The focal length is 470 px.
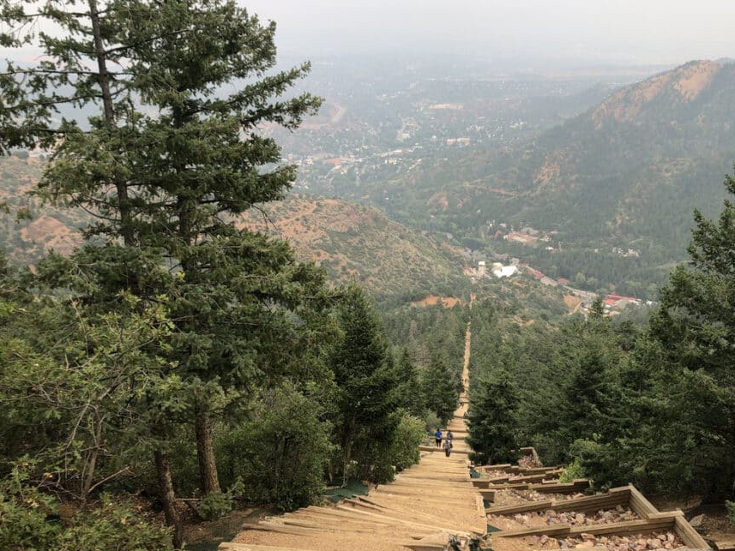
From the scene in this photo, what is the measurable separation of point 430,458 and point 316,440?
1559cm

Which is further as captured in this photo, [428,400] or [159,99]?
[428,400]

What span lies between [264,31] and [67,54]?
2.83 metres

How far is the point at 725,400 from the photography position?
28.9ft

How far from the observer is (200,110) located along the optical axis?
25.6 feet

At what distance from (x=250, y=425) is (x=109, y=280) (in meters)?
3.92

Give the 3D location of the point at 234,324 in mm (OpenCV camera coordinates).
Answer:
(-2141, 804, 7685)

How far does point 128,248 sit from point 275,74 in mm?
3763

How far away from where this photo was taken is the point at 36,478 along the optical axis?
589cm

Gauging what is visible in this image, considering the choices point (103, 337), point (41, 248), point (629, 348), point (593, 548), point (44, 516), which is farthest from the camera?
point (41, 248)

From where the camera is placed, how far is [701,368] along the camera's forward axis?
9429mm

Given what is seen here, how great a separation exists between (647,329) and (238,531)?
427 inches

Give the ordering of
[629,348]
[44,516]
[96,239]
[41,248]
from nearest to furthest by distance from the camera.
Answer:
1. [44,516]
2. [96,239]
3. [629,348]
4. [41,248]

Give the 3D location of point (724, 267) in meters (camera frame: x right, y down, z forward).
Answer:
(8.16, -0.17, 10.18)

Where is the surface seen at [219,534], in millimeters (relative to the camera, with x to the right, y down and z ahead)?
(-2315, 4097, 7397)

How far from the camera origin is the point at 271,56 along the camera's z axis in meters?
8.13

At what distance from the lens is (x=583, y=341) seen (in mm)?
34333

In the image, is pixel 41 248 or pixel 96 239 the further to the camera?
pixel 41 248

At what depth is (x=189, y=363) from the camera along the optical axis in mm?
6453

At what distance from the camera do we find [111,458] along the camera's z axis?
18.9ft

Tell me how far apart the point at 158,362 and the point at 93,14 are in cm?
529

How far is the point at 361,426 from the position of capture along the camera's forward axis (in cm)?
1314

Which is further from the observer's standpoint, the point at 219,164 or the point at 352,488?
the point at 352,488
